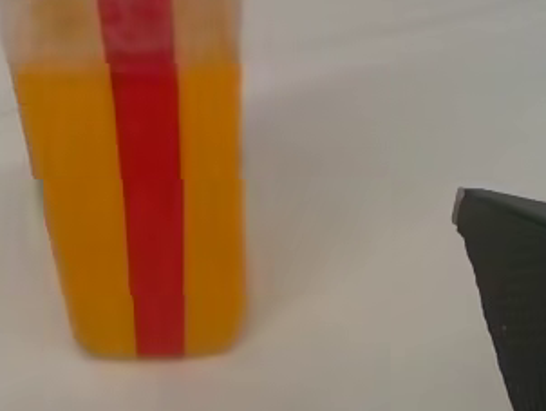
The camera depth at the bottle seen at (114, 42) is 12.1 cm.
From the lens, the orange drink seen at (122, 205) is about 14.0 cm away.
Measured in 3D, the distance from point (82, 319) to the orange drink seen at (122, 205) is 3.4 cm.
The distance from the camera to point (82, 319) is 15.8 cm.
Between point (528, 245) and point (28, 62), the lens is nearest to point (528, 245).
The depth of point (223, 288) exceeds that of point (49, 136) by 3.0 cm.
Depth comparison of point (539, 250) and point (132, 191): the farther is point (132, 191).
Between the bottle seen at (114, 42) and point (28, 62), the distance is 1.6 cm.
